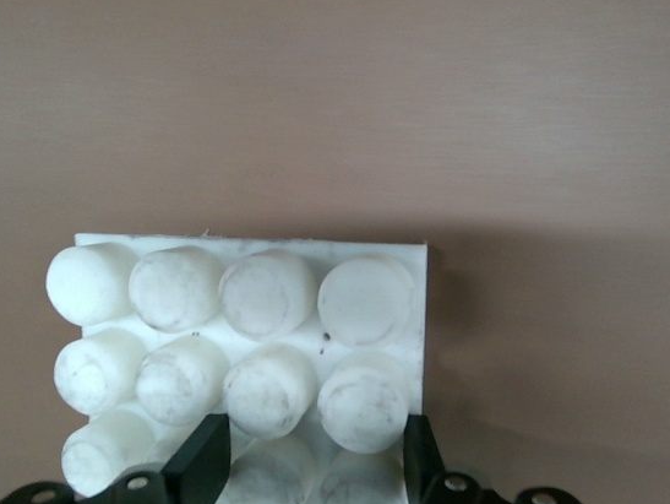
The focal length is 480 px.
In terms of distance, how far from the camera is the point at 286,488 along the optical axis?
0.138 m

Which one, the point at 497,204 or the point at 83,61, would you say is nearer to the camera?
the point at 497,204

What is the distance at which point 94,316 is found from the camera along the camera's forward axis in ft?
0.488

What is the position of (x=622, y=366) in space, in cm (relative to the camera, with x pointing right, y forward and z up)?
(8.5, 13.5, -3.3)

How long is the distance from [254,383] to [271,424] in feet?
0.044

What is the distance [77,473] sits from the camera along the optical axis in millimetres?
150

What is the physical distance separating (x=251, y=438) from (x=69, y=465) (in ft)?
0.192

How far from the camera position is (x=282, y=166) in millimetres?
155

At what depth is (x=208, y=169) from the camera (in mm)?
162

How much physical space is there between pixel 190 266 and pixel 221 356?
31 mm

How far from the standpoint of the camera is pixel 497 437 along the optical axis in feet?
0.481

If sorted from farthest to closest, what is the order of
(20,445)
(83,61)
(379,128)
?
(20,445)
(83,61)
(379,128)

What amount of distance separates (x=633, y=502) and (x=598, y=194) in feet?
0.307

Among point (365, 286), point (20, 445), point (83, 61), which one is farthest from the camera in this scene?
point (20, 445)

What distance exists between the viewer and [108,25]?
0.167 meters

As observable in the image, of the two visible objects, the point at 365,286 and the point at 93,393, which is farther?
the point at 93,393

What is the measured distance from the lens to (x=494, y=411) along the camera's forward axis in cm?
14.6

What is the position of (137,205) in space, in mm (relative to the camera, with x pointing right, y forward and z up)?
(-70, 171, 16)

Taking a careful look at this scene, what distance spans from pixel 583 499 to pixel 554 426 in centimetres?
2.6

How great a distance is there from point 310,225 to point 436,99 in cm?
5.4

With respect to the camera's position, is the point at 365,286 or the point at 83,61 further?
the point at 83,61

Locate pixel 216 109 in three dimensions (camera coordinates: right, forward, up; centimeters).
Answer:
(-3.9, 15.9, 4.7)

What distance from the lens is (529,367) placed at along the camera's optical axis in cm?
14.2
